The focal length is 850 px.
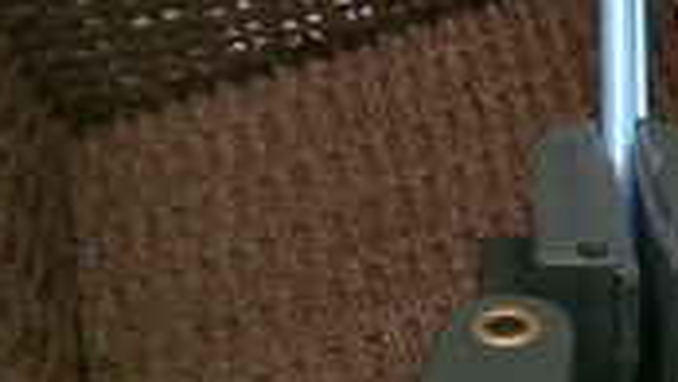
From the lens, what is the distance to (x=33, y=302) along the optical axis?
29.1cm

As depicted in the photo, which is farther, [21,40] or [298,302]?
[21,40]

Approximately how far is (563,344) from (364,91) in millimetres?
286

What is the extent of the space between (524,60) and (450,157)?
5.6 centimetres

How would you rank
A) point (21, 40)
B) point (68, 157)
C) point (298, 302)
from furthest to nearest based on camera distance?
point (68, 157) → point (21, 40) → point (298, 302)

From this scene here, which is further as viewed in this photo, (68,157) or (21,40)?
(68,157)

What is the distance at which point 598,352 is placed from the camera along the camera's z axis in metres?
0.079

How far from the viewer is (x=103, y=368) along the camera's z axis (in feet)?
1.020

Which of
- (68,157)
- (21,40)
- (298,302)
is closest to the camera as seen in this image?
(298,302)

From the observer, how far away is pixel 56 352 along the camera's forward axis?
0.296 m

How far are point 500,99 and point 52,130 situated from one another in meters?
0.171

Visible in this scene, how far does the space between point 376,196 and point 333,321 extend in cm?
5.0

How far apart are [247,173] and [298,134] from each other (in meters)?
0.025

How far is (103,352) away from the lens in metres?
0.314

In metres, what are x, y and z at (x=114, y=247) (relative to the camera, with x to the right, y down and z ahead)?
(-0.079, 0.020, 0.337)

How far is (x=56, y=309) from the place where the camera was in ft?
1.005

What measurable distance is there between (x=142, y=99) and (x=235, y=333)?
115 mm

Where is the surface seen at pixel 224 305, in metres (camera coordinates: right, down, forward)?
(-0.037, 0.040, 0.312)

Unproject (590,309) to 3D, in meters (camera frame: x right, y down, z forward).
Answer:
(0.024, 0.011, 0.078)

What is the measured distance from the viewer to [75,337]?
312 mm

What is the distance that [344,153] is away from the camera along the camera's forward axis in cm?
33.5

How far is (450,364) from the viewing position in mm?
68
